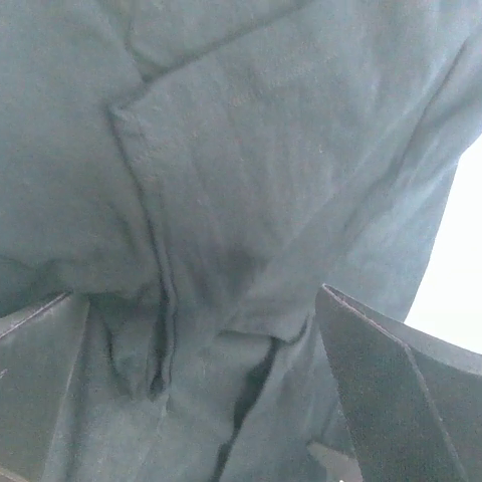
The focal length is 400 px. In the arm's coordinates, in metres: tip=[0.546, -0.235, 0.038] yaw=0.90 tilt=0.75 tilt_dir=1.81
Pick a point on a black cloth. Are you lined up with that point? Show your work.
Black cloth: at (186, 163)
Going straight down, the gripper lands at: (185, 282)
Error right in the picture ≈ -0.001 m
Error up in the picture ≈ 0.048 m
Picture right, in the arm's axes = (cos(yaw), sin(yaw)) = (cos(0.90), sin(0.90)) = (0.622, 0.783)
Picture up, in the arm's axes = (-sin(yaw), cos(yaw)) = (-0.783, 0.622)
Move = error right × picture right + error up × picture up = -0.001 × (0.622, 0.783) + 0.048 × (-0.783, 0.622) = (-0.038, 0.029) m
New position = tip + move = (0.546, -0.235) + (-0.038, 0.029) = (0.508, -0.206) m
Distance to move = √((-0.038)² + 0.029²) = 0.048 m
Lined up (within 0.02 m)? 0.048 ≥ 0.02, so no
